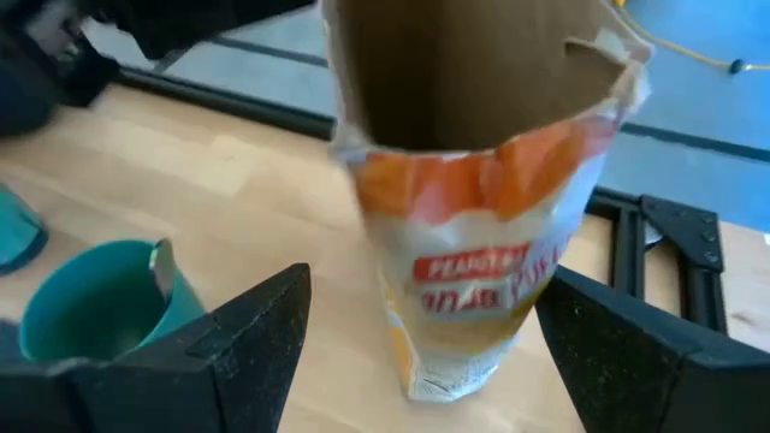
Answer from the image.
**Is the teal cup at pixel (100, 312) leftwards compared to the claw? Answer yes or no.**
yes

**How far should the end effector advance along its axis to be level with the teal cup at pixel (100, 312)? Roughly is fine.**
11 cm

